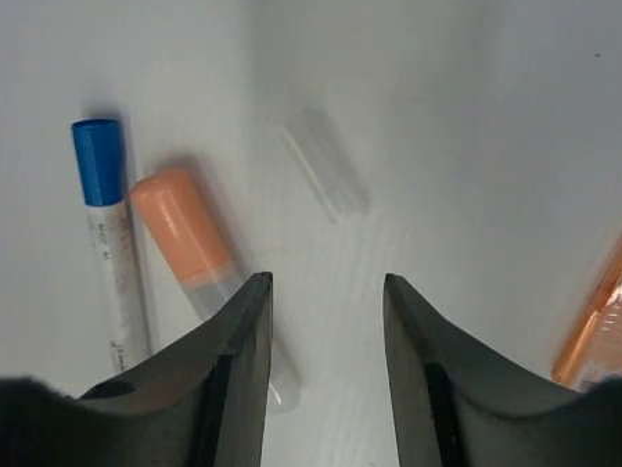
<question>Which is the closer of the two, the spot at (69, 390) or the spot at (582, 337)?</question>
<answer>Closer: the spot at (582, 337)</answer>
<question>how far away is the spot at (25, 143) from the camera in this shot
Use cm.</question>
<answer>Close to 21.7 cm.</answer>
<question>Say the depth of the spot at (277, 221). Use cm.</question>
<answer>Its depth is about 21.7 cm.</answer>
